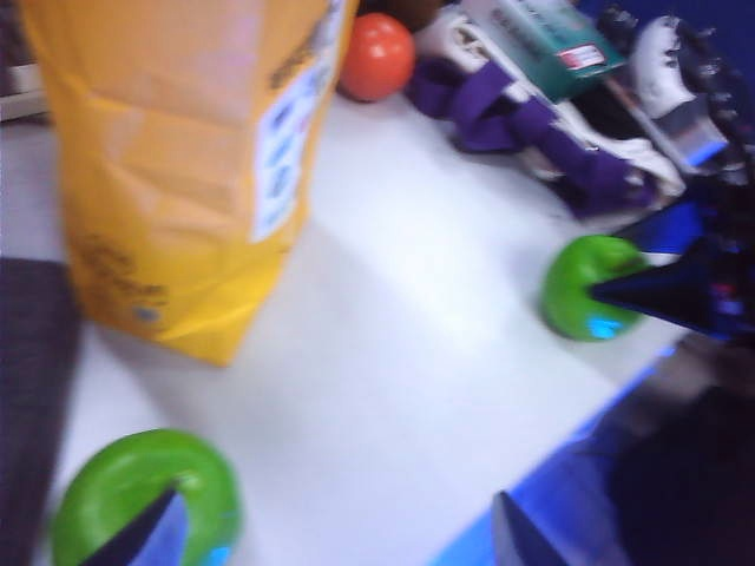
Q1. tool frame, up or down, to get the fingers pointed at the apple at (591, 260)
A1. down

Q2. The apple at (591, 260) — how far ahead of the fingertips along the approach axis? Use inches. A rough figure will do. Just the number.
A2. 11

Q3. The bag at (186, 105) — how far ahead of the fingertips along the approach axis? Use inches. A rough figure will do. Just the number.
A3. 5

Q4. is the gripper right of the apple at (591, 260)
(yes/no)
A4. No

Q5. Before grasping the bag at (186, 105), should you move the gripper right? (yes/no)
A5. No

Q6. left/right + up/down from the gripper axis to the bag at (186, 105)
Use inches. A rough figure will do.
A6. left: 2; up: 2

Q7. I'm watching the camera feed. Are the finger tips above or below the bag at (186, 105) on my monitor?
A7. Below

